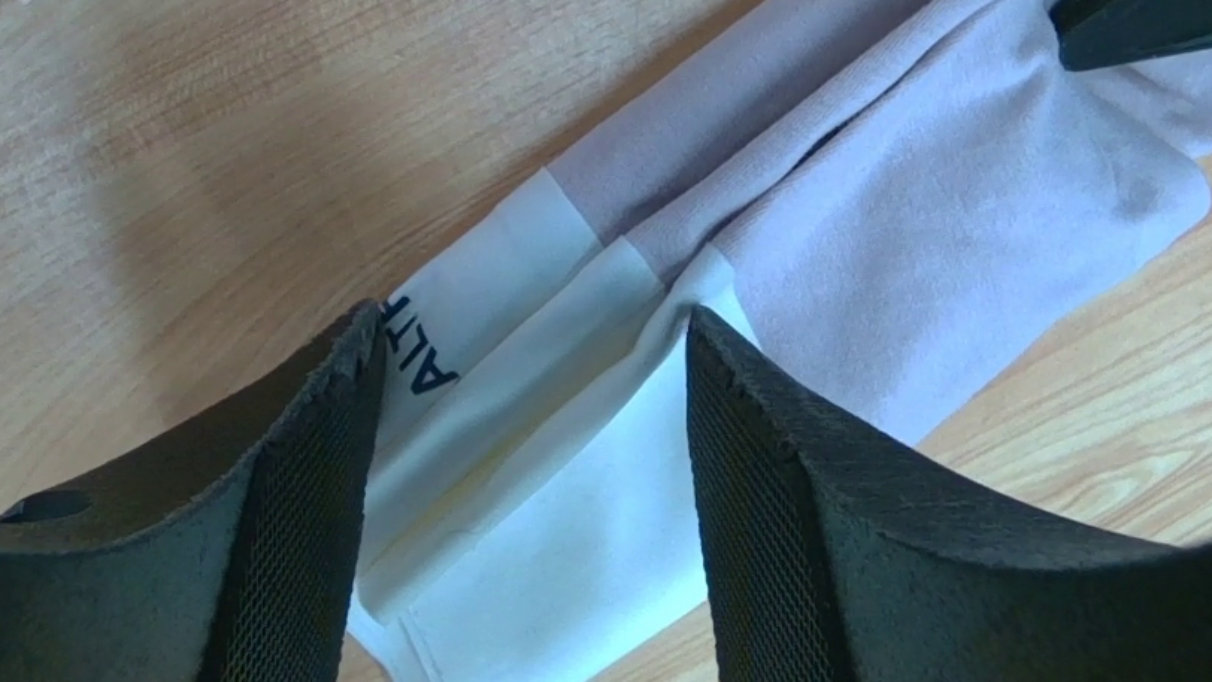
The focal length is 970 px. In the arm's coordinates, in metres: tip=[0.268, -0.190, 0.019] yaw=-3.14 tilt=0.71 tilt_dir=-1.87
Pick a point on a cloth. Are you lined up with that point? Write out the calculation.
Cloth: at (885, 188)
Spot straight below the gripper: (532, 331)
Offset right in the picture ≈ 0.058 m
Offset up in the picture ≈ 0.021 m
Picture right, in the arm's axes = (cos(yaw), sin(yaw)) = (cos(-3.14), sin(-3.14)) = (-1.000, -0.002)
Picture up, in the arm's axes = (-sin(yaw), cos(yaw)) = (0.002, -1.000)
Move = offset right × picture right + offset up × picture up = 0.058 × (-1.000, -0.002) + 0.021 × (0.002, -1.000) = (-0.058, -0.021) m
New position = tip + move = (0.268, -0.190) + (-0.058, -0.021) = (0.210, -0.211) m
Distance to move = √((-0.058)² + (-0.021)²) = 0.062 m
Lined up (within 0.02 m)? 0.062 ≥ 0.02, so no
